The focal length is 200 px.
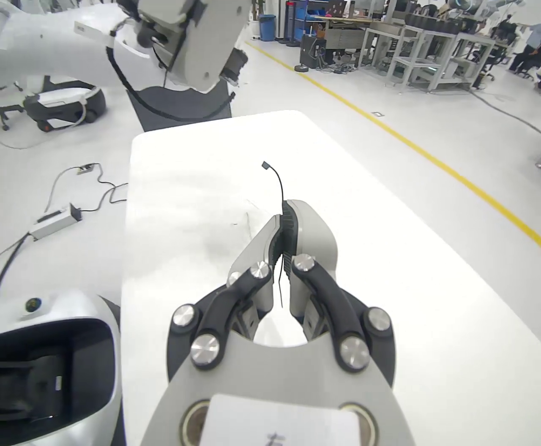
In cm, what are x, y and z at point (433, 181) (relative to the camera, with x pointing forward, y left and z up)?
(164.7, -135.7, 24.4)

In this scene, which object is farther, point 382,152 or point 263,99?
point 263,99

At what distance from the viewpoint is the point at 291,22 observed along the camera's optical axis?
14.052ft

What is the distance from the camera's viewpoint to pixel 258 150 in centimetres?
59.0

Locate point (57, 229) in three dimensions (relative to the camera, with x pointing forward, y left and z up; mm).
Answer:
(1151, 1331, -118)

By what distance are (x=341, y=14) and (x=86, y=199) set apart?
4713mm

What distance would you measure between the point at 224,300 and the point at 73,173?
2.189 metres

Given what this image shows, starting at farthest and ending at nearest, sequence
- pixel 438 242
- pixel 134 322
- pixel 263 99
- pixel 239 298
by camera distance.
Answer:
pixel 263 99 > pixel 438 242 > pixel 134 322 > pixel 239 298

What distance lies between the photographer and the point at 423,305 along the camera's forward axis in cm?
31.3

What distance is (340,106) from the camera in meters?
2.615

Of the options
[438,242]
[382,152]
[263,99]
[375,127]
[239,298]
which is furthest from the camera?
[263,99]

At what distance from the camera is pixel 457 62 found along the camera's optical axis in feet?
9.563

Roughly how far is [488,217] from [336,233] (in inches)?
69.56

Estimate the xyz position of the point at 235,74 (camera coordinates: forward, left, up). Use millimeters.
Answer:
(158, 29, 108)

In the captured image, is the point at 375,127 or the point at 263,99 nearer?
the point at 375,127

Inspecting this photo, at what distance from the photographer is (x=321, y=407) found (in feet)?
0.146

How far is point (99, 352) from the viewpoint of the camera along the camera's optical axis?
1.840 feet

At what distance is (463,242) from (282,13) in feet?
18.695

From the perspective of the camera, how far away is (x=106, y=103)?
2.460 m

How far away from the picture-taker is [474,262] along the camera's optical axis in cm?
115.5

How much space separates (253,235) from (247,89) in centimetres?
321.8

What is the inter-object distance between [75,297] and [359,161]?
79.88 inches

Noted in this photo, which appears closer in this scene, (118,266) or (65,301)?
(65,301)
